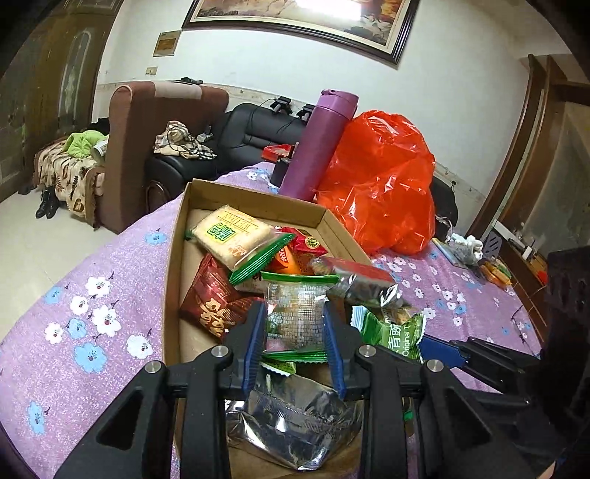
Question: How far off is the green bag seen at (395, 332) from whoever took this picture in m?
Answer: 0.129

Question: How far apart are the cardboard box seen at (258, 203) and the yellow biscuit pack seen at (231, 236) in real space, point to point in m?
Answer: 0.130

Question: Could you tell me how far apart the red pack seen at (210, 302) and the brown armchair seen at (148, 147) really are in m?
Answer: 1.281

